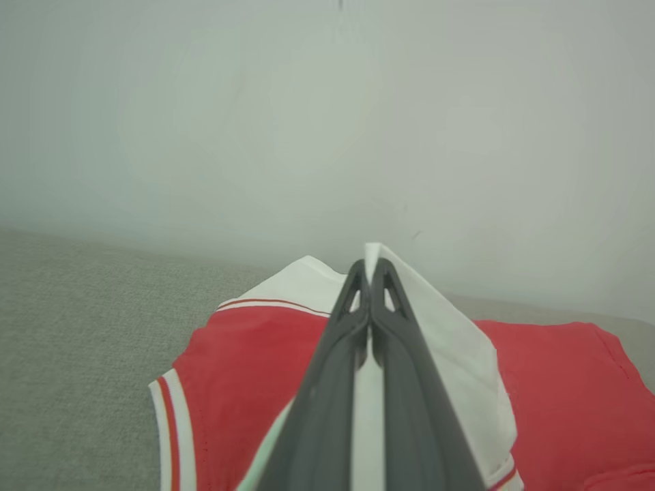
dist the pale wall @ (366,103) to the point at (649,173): 465 mm
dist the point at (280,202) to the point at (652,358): 518 mm
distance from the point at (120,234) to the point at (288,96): 272 mm
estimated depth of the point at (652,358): 358 mm
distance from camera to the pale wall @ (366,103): 393 mm
